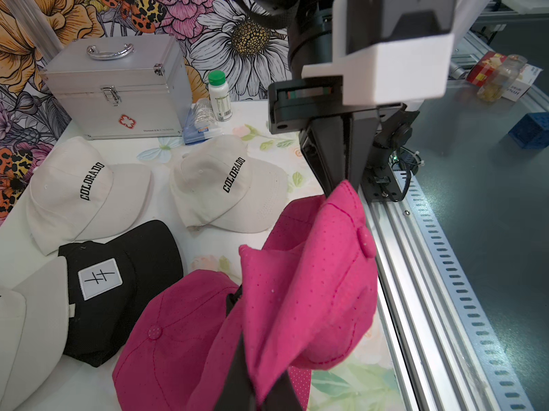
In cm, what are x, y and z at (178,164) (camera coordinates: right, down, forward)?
(-18.5, -7.4, 43.2)

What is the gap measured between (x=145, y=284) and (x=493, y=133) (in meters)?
0.81

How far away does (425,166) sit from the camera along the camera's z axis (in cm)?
52.5

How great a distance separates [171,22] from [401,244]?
697 mm

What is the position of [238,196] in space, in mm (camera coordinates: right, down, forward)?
(-72, -17, 447)

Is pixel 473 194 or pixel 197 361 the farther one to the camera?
pixel 473 194

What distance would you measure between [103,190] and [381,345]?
549mm

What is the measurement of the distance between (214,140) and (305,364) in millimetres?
418

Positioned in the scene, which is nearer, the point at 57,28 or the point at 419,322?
the point at 419,322

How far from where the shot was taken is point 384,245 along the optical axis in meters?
0.43

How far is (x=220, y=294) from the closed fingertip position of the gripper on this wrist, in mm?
236

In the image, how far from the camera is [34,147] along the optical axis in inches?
20.48

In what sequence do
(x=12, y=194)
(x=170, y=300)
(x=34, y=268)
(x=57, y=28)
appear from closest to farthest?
(x=170, y=300)
(x=34, y=268)
(x=12, y=194)
(x=57, y=28)

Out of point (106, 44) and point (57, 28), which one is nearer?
point (106, 44)

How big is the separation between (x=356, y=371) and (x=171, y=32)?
766 mm

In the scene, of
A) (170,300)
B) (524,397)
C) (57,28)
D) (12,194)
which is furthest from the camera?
(57,28)

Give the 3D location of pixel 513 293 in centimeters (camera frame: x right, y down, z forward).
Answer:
(37.3, 12.9, 39.1)

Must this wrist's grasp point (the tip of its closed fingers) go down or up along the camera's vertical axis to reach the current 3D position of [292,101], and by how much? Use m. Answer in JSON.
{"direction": "up", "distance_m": 0.116}

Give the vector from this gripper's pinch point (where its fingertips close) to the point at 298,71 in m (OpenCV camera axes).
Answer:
(0.024, -0.147, 0.085)

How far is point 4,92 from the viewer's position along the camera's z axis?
1.492 ft

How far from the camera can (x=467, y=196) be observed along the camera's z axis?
1.591ft

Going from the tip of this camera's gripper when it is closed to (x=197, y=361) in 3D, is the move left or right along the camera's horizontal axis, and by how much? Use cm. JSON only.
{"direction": "left", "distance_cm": 8.5}

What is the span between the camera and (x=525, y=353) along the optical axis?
0.35 meters

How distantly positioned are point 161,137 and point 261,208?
1.087ft

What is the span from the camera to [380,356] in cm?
34.2

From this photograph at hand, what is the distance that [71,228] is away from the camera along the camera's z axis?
1.362 feet

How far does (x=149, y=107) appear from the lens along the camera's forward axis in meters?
0.50
